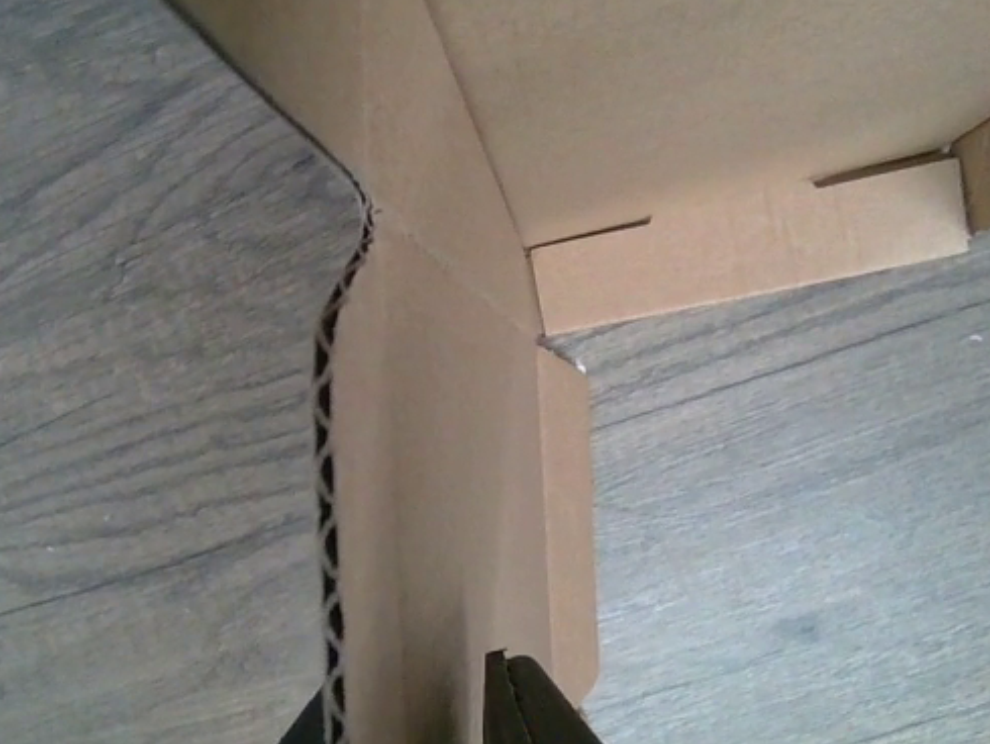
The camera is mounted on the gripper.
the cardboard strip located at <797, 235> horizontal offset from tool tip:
109 millimetres right
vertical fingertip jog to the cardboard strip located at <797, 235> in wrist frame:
21 millimetres up
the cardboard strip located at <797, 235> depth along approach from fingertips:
168 millimetres
